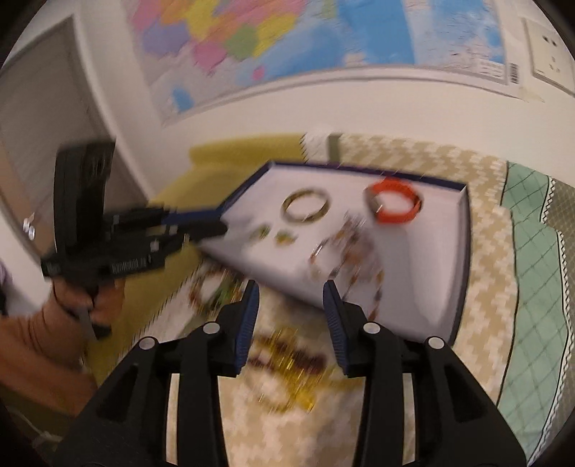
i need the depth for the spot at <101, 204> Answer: Around 14.7 cm.
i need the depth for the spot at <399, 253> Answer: Around 19.5 cm.
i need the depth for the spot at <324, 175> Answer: Around 30.6 cm.
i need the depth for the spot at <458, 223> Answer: Around 19.2 cm.
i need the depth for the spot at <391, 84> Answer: Around 23.8 cm.
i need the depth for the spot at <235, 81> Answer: Around 37.3 cm.
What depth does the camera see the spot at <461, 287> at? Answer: Around 13.2 cm.
